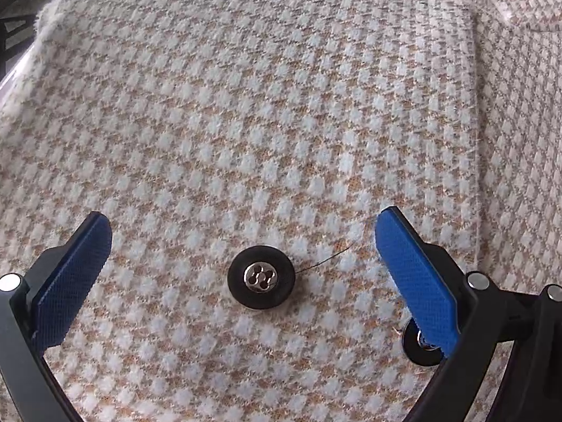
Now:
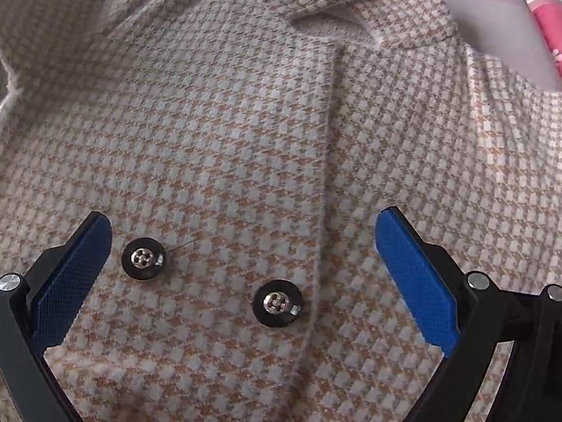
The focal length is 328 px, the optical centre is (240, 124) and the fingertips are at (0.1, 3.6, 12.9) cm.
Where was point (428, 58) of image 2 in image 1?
[552, 46]
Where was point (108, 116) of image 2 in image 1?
[192, 53]
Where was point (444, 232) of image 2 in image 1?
out of view
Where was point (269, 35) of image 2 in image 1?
out of view
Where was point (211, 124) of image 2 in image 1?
[346, 85]
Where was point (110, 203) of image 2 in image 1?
[202, 185]
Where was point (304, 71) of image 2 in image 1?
[445, 34]
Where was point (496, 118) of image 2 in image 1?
out of view
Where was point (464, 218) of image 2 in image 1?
out of view
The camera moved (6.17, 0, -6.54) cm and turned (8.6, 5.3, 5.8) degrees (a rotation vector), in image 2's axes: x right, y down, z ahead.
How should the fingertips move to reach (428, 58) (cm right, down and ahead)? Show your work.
In image 1: (552, 46)
Lens distortion: too large to triangulate
Depth ~ 28.3 cm
Right of the camera ~ 18.6 cm
Down from the camera ~ -6.6 cm
Offset = (right, down, depth) - fingertips = (18.6, -6.6, 28.3) - (0.1, 3.6, 12.9) = (18.5, -10.2, 15.4) cm
Is that point where the fingertips would close? no
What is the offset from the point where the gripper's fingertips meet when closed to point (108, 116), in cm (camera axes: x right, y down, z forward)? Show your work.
In image 1: (192, 53)
Lens distortion: too large to triangulate
Depth ~ 24.5 cm
Right of the camera ~ -10.5 cm
Down from the camera ~ -0.6 cm
Offset = (right, down, depth) - fingertips = (-10.5, -0.6, 24.5) - (0.1, 3.6, 12.9) = (-10.6, -4.2, 11.6) cm
Is that point where the fingertips would close? no
